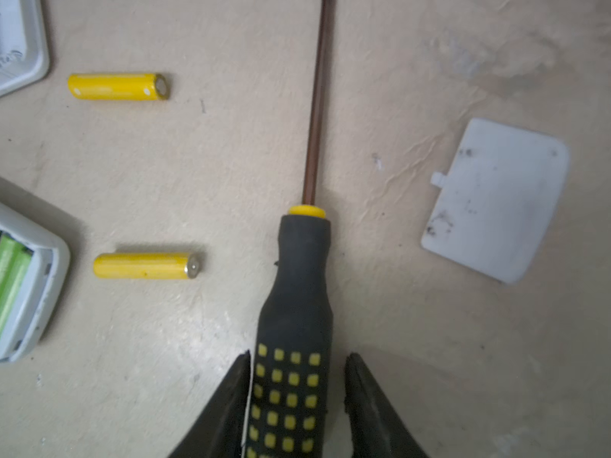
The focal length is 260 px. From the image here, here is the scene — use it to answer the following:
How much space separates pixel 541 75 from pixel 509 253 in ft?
0.205

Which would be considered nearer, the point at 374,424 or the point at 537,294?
the point at 374,424

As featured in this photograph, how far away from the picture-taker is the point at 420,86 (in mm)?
101

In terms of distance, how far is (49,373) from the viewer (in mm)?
116

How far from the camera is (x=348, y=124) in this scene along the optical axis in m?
0.103

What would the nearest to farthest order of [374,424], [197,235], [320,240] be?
[374,424] < [320,240] < [197,235]

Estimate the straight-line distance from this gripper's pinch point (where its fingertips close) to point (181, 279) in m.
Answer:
0.056

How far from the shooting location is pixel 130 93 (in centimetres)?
10.6

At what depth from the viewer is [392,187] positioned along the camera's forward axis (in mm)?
100

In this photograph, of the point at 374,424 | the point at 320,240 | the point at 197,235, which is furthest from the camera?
the point at 197,235

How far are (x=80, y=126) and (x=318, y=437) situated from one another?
0.157 meters

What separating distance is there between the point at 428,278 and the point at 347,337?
3.7 centimetres

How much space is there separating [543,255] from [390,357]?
6.3 centimetres

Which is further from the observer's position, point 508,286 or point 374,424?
point 508,286

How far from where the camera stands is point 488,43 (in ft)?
0.323

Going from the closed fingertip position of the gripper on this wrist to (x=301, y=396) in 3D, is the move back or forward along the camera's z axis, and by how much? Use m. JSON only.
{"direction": "back", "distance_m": 0.017}

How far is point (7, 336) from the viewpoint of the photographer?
0.103m

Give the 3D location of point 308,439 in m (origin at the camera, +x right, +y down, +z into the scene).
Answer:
(0.001, 0.058, 0.077)

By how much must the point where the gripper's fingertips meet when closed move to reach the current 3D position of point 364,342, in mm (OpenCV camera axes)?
(26, -9, 5)

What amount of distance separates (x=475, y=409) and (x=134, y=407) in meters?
0.135

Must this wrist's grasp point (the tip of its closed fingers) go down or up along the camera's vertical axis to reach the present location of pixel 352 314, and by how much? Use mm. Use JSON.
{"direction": "up", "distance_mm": 19}

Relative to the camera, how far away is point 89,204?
0.382ft

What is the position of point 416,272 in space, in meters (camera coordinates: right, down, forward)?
(0.041, 0.015, 0.098)

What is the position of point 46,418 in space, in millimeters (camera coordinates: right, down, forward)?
(-119, 81, 115)

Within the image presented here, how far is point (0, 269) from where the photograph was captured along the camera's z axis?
0.104m

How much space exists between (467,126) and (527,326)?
0.070 metres
